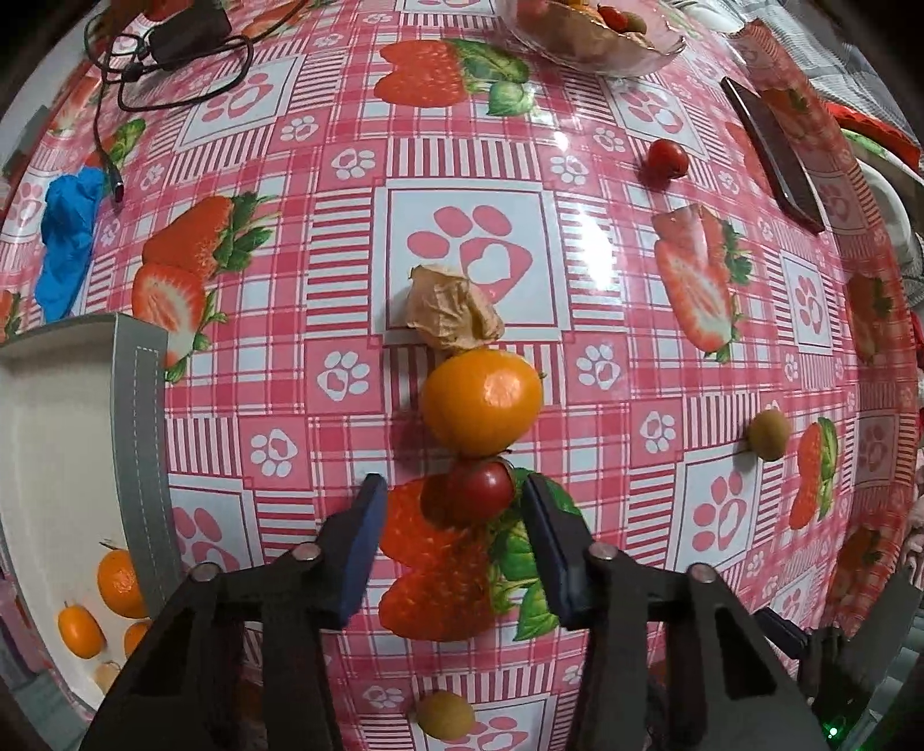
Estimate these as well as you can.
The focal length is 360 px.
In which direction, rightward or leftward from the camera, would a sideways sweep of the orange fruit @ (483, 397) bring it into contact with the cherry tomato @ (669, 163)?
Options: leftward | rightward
rightward
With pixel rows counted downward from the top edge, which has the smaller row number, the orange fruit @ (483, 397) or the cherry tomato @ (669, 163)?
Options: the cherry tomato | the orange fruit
the cherry tomato
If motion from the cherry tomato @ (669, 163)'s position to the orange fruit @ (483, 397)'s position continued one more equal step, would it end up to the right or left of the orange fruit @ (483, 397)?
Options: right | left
left
